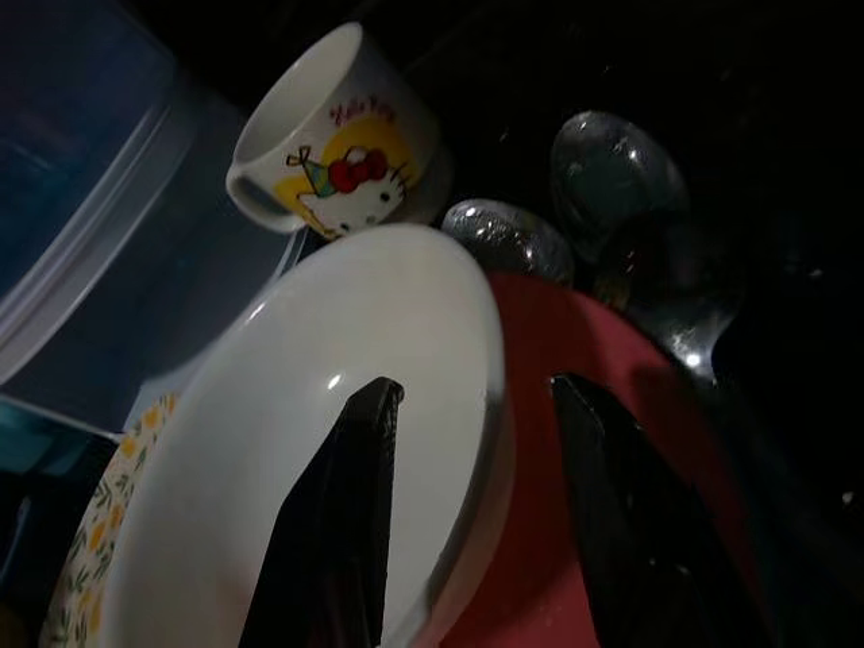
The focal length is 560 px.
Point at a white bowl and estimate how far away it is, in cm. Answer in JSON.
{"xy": [394, 303], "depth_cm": 18.5}
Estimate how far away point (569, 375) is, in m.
0.10
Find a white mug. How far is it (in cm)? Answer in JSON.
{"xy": [340, 141], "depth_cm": 23.2}
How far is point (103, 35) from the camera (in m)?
0.33
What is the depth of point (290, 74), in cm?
27.9
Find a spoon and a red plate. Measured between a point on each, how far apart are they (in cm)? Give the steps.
Spoon: at (613, 174), depth ~ 19.1 cm
Red plate: at (529, 601), depth ~ 12.1 cm
Difference in the image plane ~ 11.9 cm
Depth difference = 19.1 - 12.1 = 7.0 cm
Straight-line distance = sqrt(difference in the image plane**2 + depth difference**2) = sqrt(11.9**2 + 7.0**2) = 13.8 cm
